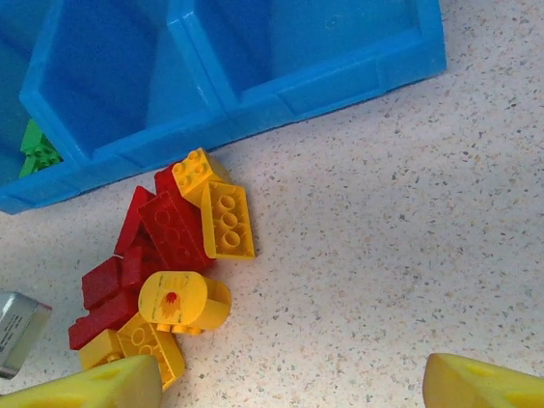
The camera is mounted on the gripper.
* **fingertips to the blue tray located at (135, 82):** Left: 16.5 cm, up: 4.1 cm, forward: 36.6 cm
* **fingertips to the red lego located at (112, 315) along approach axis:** 16.4 cm
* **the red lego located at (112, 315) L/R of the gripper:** Left
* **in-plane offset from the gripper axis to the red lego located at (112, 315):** Left: 13.6 cm, down: 11.2 cm
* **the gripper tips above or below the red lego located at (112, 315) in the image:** Below
